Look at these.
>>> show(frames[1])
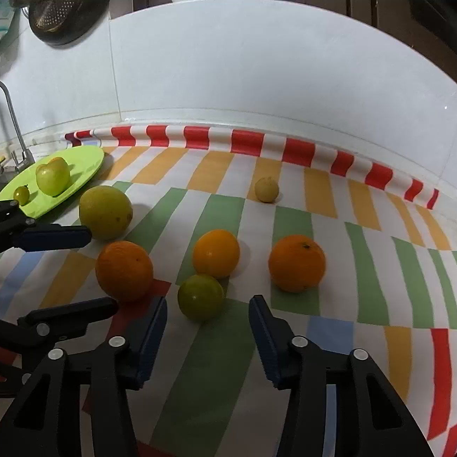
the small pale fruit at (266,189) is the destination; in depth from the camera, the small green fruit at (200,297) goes farther
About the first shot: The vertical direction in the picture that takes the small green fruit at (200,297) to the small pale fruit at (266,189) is up.
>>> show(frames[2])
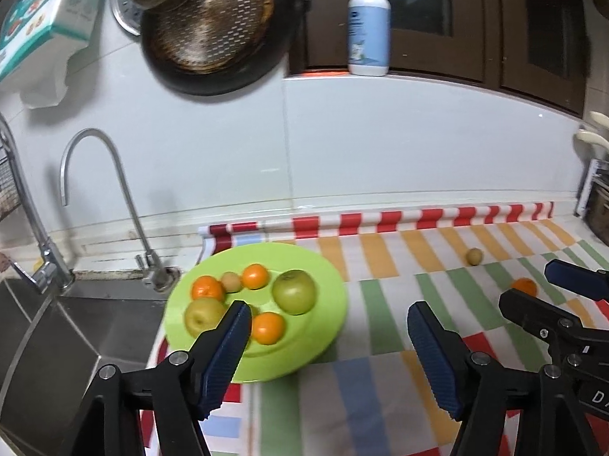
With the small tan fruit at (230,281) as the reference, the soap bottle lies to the right in the picture.
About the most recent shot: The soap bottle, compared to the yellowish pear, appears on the right side in the image.
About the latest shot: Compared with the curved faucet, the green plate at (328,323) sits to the right in the photo.
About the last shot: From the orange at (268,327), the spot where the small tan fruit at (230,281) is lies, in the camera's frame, 6 cm left, 3 cm up and 7 cm forward.
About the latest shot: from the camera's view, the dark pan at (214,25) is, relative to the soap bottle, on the left.
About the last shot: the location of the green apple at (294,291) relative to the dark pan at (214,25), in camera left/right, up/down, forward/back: 10 cm right, 31 cm down and 5 cm forward
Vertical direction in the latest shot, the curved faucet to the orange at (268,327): down.
